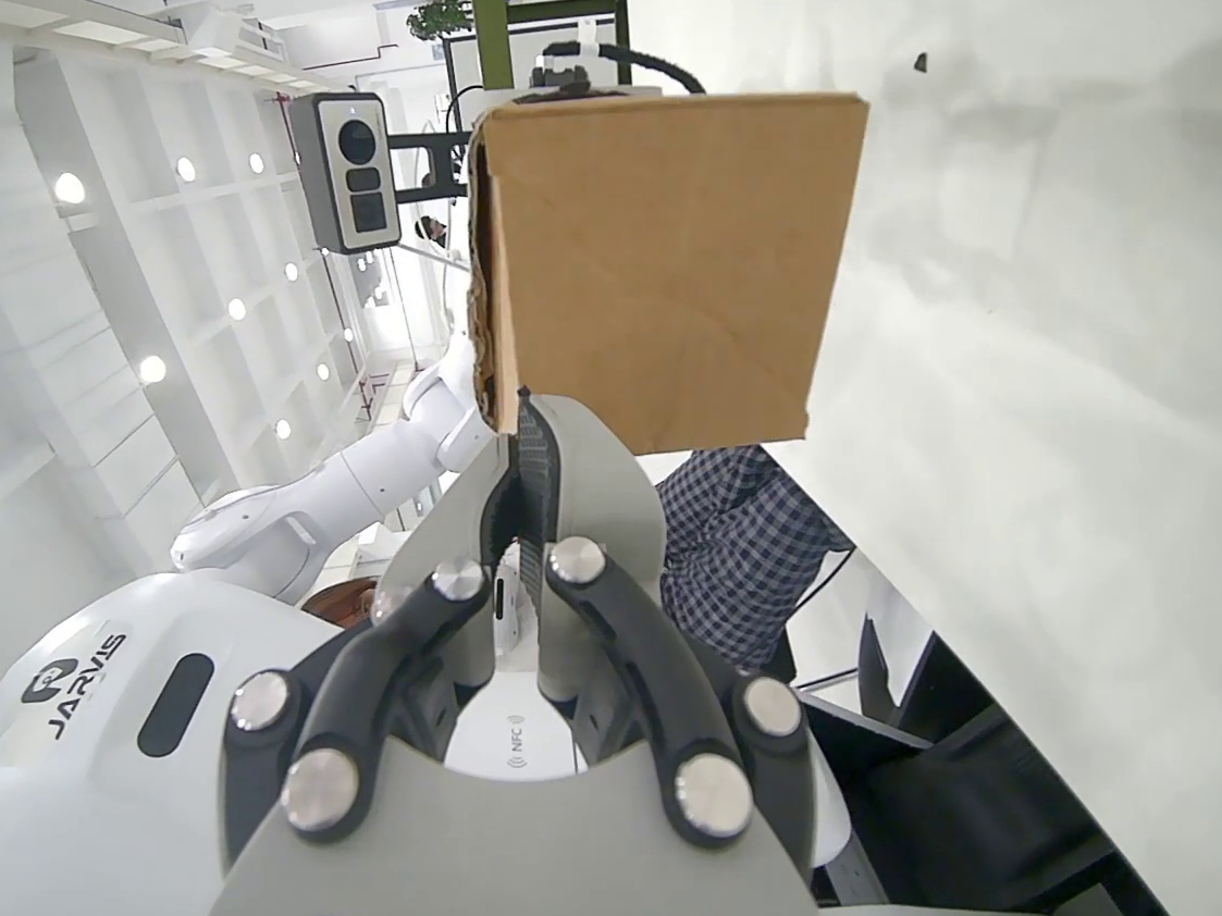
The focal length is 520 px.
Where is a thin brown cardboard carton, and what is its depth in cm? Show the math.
Pixel: (658, 245)
Endpoints: (668, 98), (668, 449)
Span in the image = 449 − 98 = 351 px
Actual span ≈ 9.5 cm
Depth = focal length × actual span / span in the image = 520 × 9.5 / 351 = 14.1 cm
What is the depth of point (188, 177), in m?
4.624
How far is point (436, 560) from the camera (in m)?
0.092
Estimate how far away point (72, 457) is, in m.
3.563
